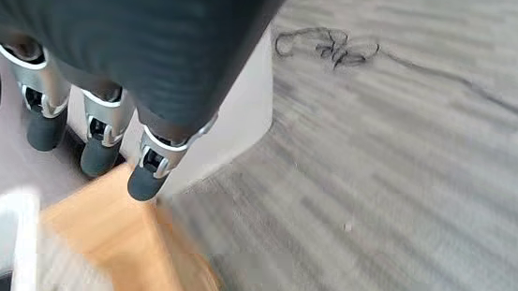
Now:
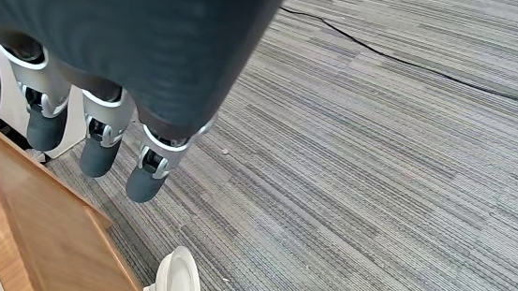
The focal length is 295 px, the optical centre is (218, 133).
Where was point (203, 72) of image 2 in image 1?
on the gripper
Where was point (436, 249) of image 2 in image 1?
out of view
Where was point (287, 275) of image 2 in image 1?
out of view
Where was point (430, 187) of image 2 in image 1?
out of view
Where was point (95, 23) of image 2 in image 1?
on the gripper
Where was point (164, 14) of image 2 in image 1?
on the gripper
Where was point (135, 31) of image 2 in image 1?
on the gripper
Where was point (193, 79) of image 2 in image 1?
on the gripper
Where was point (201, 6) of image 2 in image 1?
on the gripper
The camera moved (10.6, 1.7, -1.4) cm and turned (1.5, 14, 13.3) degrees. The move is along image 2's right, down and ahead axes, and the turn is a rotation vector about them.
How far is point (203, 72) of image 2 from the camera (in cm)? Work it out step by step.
In image 1: it moves with the camera, so can't triangulate
Depth ≈ 7.7 cm
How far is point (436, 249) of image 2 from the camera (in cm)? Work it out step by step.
In image 1: out of view, so can't triangulate
Depth ≈ 56.4 cm
